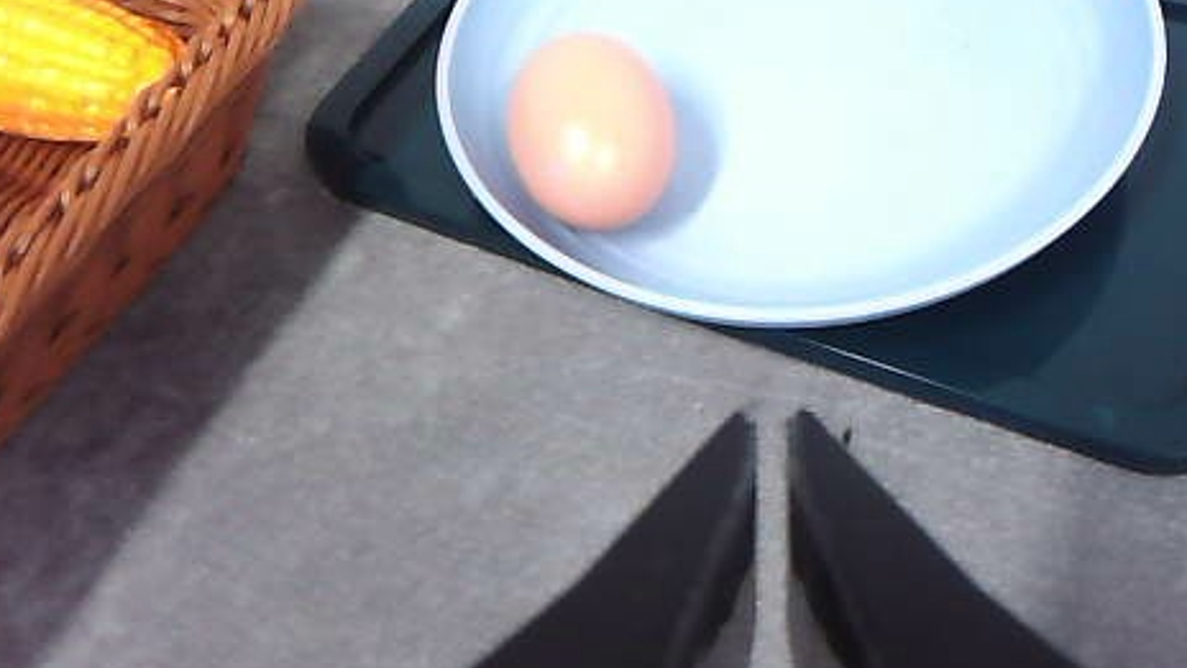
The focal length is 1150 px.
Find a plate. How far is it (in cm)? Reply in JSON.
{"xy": [901, 37], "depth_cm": 34.7}
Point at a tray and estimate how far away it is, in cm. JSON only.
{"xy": [1116, 349], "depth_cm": 28.2}
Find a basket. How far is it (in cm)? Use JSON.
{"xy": [47, 234], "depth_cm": 24.5}
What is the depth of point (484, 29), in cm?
33.5
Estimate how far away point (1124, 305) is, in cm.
29.1
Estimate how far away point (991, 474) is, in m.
0.268
